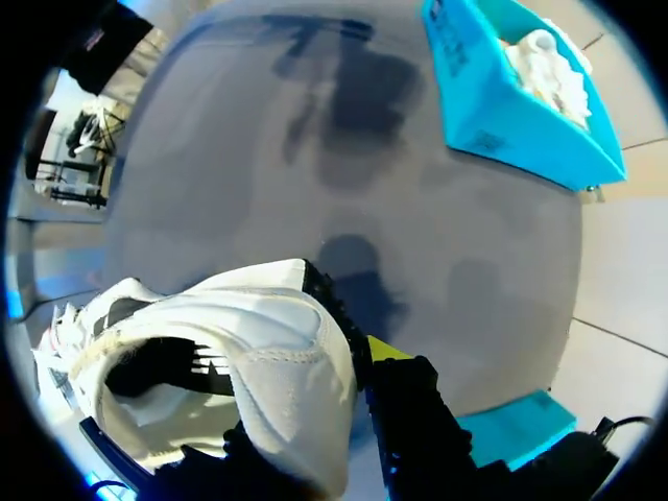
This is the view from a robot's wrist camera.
> How far from the surface at (384, 211) is the surface at (166, 270)? (Unit: inches)
12.5 in
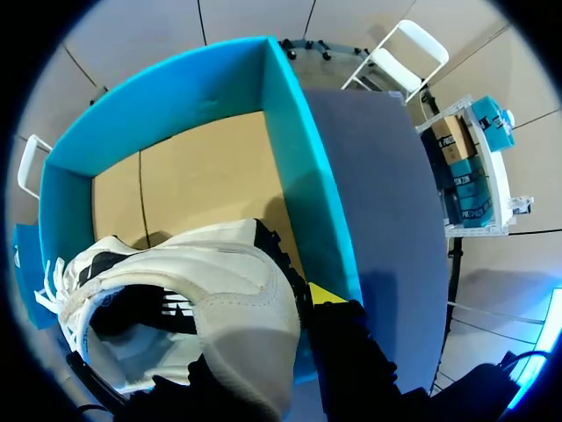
> How far from the surface at (283, 96) is the surface at (177, 175)? (Unit: inches)
7.2 in
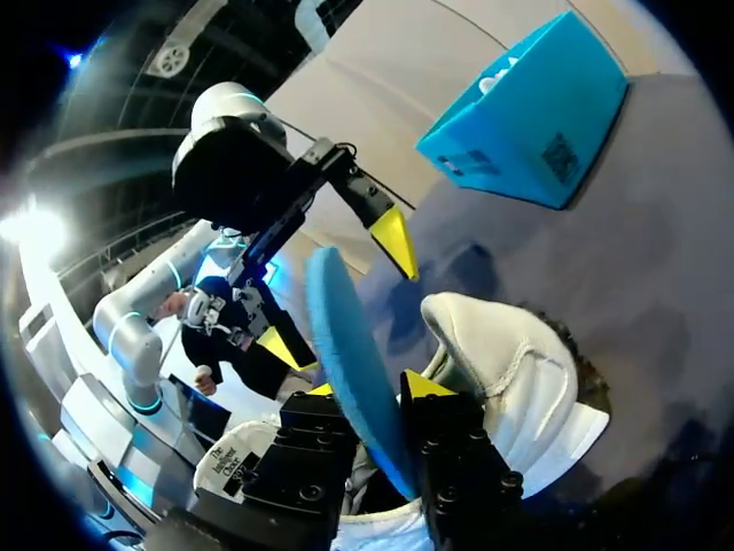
> How far from the surface at (428, 359) is the surface at (559, 208)? (Unit: inches)
9.1 in
